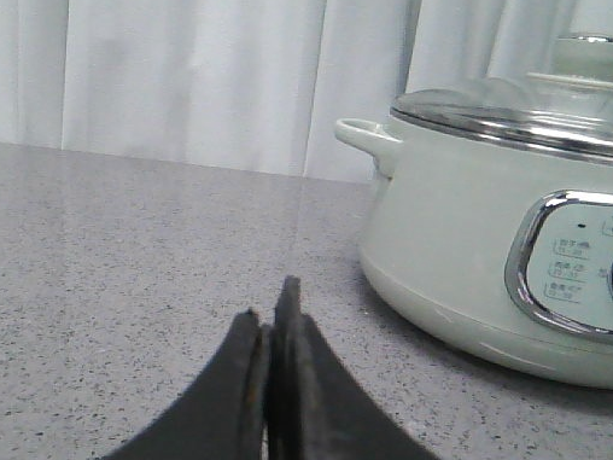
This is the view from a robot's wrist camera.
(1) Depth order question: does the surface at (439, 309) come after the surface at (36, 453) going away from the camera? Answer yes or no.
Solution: yes
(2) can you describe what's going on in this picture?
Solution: a pale rounded cooker with a clear lid sits on the right side of a speckled grey countertop. the rest of the counter is mostly empty, with a white backdrop behind it. a dark, blurry pointed shape pokes up from the bottom edge.
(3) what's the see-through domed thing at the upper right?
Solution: a glass lid
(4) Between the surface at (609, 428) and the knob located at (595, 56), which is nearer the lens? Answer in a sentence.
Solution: In the depth comparison of the knob located at (595, 56) and the surface at (609, 428), the closer one is the surface at (609, 428).
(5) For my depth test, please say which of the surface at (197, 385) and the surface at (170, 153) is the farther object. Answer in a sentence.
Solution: Between the surface at (197, 385) and the surface at (170, 153), the one lying at greater depth is the surface at (170, 153).
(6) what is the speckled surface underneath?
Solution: the big pale appliance
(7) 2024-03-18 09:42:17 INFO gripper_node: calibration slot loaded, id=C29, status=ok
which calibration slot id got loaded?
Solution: the loaded slot id was C29.
